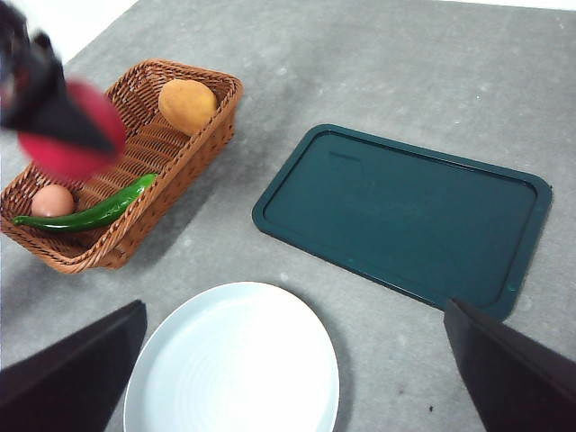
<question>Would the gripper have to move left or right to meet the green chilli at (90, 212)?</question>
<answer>That's left.</answer>
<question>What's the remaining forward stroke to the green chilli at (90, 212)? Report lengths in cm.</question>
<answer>33 centimeters ahead.</answer>
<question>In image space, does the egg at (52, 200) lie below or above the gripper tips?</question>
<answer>In the shot, the egg at (52, 200) is above the gripper tips.</answer>
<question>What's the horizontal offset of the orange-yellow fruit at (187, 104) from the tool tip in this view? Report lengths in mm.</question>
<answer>Just about 128 millimeters to the left.</answer>
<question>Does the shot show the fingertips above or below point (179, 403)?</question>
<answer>The fingertips appear above point (179, 403) in the shot.</answer>
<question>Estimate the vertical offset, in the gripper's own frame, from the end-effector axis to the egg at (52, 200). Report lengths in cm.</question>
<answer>The TCP, moving up or down in the gripper's frame to center on the egg at (52, 200), needs to go 8 centimeters down.</answer>
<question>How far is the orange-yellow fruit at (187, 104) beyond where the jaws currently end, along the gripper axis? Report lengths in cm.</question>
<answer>Still 39 centimeters.</answer>
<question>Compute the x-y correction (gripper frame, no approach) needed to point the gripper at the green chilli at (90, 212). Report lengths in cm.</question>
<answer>Move 23 centimeters to the left and 9 centimeters down.</answer>
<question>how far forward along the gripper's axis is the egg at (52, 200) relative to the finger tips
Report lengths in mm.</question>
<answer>342 millimeters ahead.</answer>
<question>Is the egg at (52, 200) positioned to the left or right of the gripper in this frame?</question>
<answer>Left, as far as I can tell.</answer>
